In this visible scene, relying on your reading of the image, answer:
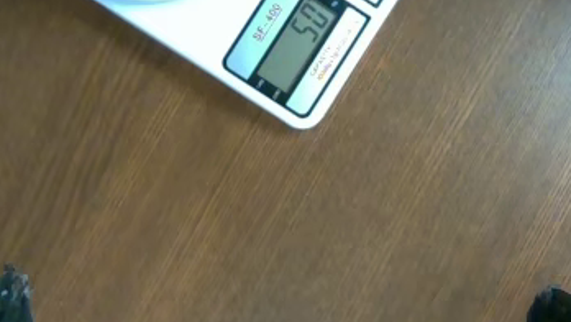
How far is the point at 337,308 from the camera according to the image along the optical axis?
12.14 inches

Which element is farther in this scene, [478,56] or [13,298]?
[478,56]

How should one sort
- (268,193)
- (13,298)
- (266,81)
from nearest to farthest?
(13,298), (266,81), (268,193)

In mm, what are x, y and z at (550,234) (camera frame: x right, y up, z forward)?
(151, -41, 304)

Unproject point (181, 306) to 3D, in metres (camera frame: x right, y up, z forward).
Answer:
(-0.060, -0.083, 0.311)

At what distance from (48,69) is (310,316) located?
0.210 m

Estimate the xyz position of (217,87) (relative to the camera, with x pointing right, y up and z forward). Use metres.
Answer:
(-0.040, 0.043, 0.309)

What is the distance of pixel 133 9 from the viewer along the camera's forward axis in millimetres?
285

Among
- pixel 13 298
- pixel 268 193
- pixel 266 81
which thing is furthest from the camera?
pixel 268 193

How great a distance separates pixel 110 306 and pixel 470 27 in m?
0.263

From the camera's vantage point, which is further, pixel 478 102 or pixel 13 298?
pixel 478 102

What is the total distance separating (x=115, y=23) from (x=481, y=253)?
25.0 cm

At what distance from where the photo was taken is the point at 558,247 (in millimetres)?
304

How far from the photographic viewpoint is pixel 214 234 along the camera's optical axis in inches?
12.19

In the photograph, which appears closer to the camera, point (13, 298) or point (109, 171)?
point (13, 298)

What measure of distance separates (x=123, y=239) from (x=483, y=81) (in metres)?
0.226

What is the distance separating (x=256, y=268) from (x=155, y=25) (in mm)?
147

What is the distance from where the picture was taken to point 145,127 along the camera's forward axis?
0.310 m

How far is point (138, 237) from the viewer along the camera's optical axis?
31.1 centimetres

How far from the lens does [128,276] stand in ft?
1.022

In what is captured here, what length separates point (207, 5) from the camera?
28.4 cm

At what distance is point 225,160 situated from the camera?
1.014 ft

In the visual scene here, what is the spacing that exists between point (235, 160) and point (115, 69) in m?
0.088
